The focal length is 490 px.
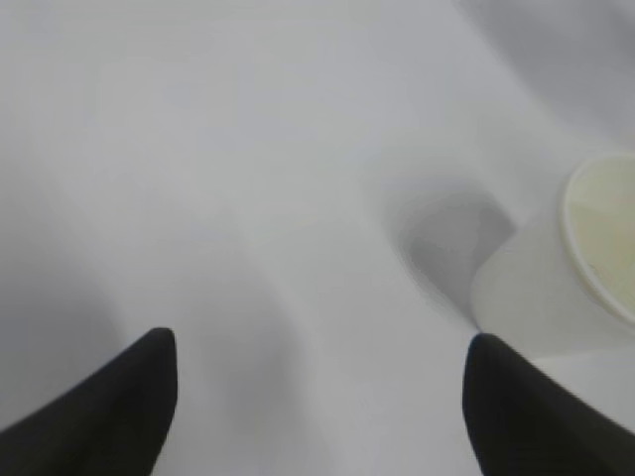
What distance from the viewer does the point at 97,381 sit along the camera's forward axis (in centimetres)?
9.0

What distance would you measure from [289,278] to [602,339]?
132 millimetres

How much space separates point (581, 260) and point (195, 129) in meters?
0.190

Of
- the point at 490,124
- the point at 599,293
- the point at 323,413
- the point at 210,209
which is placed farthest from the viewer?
the point at 490,124

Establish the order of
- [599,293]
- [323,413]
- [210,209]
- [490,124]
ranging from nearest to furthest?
[599,293]
[323,413]
[210,209]
[490,124]

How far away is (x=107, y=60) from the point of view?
0.266 metres

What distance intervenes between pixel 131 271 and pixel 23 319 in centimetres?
4.5

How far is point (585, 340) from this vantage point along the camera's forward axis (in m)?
0.199

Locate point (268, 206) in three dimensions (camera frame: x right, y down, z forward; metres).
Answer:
(-0.026, -0.007, 0.247)

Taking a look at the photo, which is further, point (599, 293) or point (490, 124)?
point (490, 124)

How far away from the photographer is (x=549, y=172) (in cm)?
29.9

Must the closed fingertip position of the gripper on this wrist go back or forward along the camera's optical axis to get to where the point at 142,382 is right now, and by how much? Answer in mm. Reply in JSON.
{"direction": "back", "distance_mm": 24}

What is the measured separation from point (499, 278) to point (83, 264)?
18.4 centimetres

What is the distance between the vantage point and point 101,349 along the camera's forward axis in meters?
0.201

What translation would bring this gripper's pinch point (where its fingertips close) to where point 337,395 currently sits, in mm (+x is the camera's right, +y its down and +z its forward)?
(6, 44, 93)

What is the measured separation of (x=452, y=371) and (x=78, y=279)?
0.173 metres

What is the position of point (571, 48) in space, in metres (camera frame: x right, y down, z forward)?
(0.184, -0.126, 0.358)

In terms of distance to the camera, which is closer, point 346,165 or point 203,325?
point 203,325

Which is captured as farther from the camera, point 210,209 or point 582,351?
point 210,209

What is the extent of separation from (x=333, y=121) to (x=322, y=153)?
24 millimetres

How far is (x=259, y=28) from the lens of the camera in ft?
0.987

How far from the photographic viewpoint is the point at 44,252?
213 mm

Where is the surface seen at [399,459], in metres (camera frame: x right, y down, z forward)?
(0.034, 0.101, 0.207)

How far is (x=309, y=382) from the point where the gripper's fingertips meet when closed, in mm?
100

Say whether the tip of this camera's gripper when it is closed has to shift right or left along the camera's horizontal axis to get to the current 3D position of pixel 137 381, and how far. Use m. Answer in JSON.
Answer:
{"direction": "left", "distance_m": 0.037}

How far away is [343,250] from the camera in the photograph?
0.245 m

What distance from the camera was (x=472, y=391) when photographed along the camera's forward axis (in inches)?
4.48
